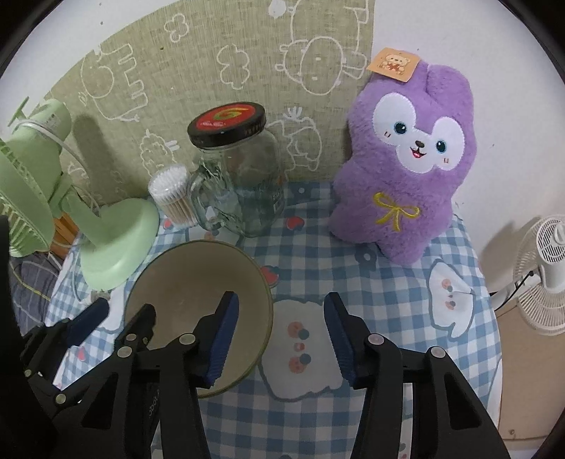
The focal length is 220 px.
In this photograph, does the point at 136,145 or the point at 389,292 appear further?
the point at 136,145

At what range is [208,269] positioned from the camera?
0.179 m

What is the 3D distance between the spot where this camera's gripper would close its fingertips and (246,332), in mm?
39

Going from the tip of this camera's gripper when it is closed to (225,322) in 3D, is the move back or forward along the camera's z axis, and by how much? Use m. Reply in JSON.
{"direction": "back", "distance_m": 0.036}

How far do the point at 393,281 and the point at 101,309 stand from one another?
282 mm

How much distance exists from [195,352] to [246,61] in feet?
0.819

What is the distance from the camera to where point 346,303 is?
0.664 feet

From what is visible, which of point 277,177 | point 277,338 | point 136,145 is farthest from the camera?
point 136,145

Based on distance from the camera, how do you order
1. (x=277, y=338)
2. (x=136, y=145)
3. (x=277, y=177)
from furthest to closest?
(x=136, y=145) > (x=277, y=177) > (x=277, y=338)

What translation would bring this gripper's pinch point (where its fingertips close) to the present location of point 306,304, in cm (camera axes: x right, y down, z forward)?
(2.4, 2.5, 7.9)

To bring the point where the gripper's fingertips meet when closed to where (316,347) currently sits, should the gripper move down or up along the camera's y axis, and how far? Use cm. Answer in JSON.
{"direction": "down", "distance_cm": 6.0}

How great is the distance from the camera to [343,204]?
0.722ft

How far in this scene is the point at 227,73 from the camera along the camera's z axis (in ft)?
0.583

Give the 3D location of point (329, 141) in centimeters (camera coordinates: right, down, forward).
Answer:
(6.1, -12.6, 24.6)

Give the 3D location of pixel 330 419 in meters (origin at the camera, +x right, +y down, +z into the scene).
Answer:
(0.044, 0.156, 0.142)

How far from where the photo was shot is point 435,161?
0.141 m

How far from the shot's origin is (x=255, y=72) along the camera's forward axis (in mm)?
178

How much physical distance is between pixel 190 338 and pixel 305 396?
0.140 meters

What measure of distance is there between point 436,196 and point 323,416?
0.221 meters

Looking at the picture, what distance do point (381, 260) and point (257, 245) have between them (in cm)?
14.4

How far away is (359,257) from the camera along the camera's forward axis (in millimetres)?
230

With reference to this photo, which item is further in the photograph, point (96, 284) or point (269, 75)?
point (96, 284)

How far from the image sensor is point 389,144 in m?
0.154

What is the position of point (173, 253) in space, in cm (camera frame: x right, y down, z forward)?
(-9.5, 0.9, 17.5)

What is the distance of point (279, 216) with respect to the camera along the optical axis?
274 mm

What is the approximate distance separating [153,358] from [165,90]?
0.891ft

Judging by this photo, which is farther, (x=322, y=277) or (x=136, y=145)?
(x=136, y=145)
